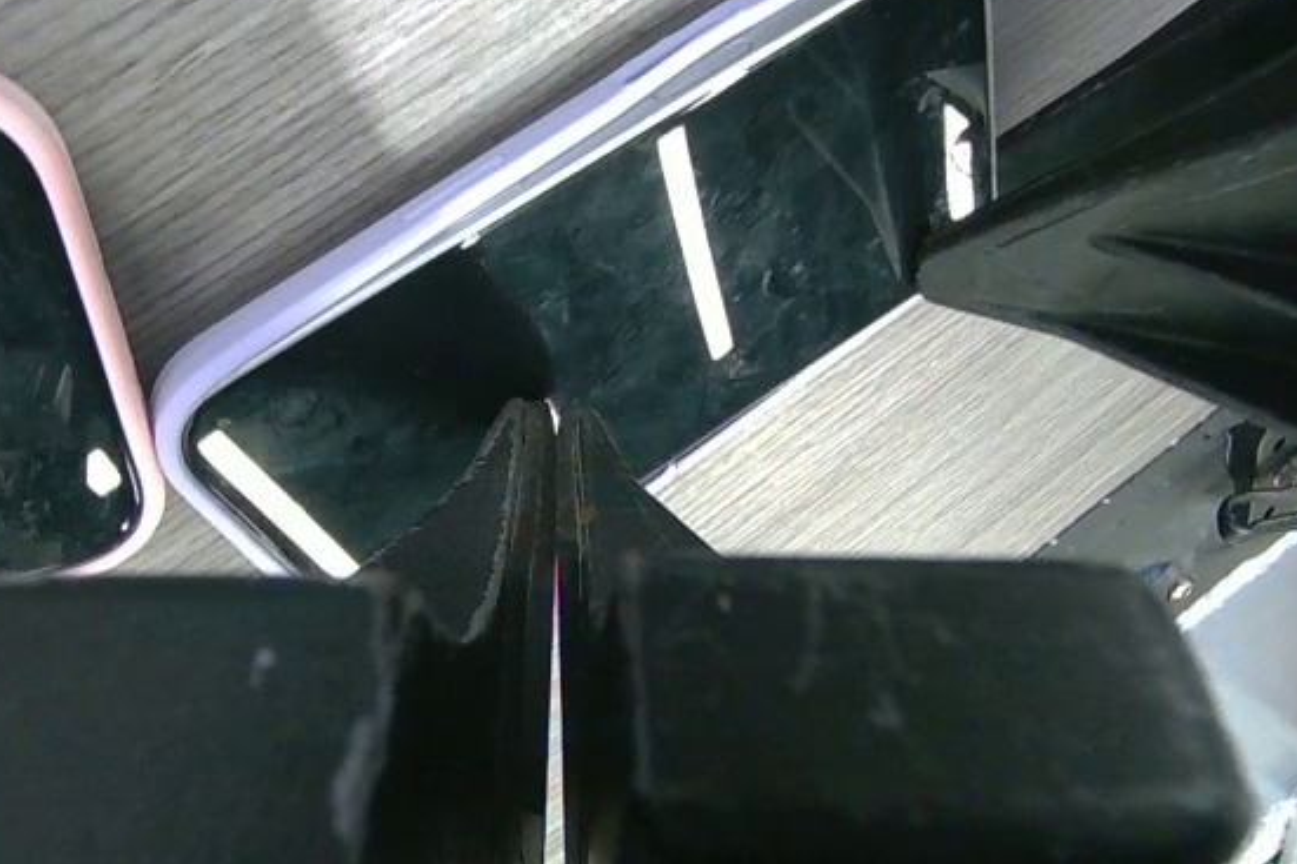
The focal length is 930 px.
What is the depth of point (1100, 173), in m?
0.146
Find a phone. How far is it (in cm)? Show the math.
Location: (660, 255)
Edges: (230, 535), (987, 55)
Size in pixels = √((987 − 230)² + (535 − 55)²) = 896 px
Actual size ≈ 14.9 cm
Depth = focal length × actual size / size in pixels = 930 × 14.9 / 896 = 15.5 cm
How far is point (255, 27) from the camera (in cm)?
12.1
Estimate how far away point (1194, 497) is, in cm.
31.9
